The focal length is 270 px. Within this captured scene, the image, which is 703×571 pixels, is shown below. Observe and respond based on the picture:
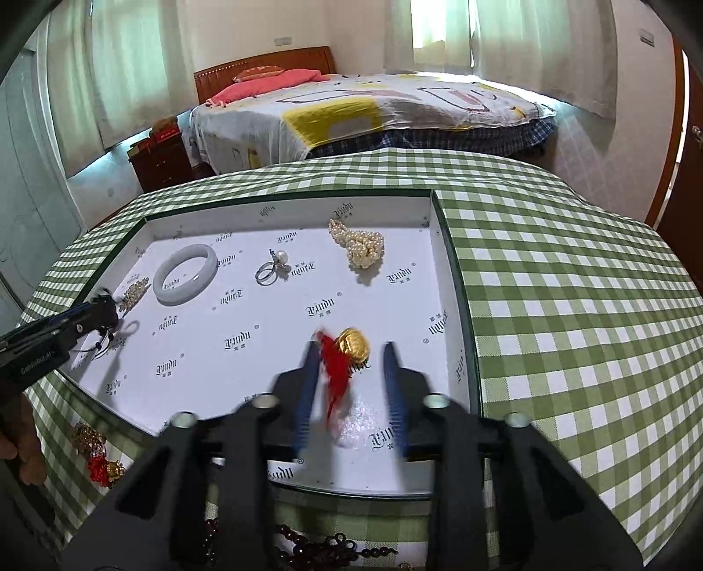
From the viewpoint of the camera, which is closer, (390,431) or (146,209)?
(390,431)

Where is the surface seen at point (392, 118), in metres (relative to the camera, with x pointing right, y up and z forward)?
(0.094, 0.374, 0.529)

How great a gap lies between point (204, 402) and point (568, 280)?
0.919 feet

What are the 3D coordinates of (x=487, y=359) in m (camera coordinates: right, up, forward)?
(0.079, -0.044, 0.138)

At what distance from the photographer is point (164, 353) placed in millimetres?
157

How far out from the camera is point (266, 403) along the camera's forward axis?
74 mm

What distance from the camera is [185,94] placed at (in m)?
1.49

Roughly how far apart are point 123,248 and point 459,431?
1.122ft

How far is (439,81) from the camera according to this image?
1.06 meters

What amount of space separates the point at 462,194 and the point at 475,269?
10.9 centimetres

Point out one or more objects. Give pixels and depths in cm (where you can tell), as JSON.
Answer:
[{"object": "pearl necklace", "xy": [363, 246]}, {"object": "rings", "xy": [273, 268]}, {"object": "red tassel", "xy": [336, 370], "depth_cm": 13.5}]

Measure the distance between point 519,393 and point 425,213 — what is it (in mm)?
159

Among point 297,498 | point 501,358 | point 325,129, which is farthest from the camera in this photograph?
point 325,129

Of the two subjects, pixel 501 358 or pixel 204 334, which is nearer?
pixel 501 358

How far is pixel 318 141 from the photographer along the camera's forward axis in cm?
47.8

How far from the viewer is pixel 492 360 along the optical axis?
137 millimetres

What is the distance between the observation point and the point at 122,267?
22.5 cm

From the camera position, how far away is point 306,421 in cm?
7.3
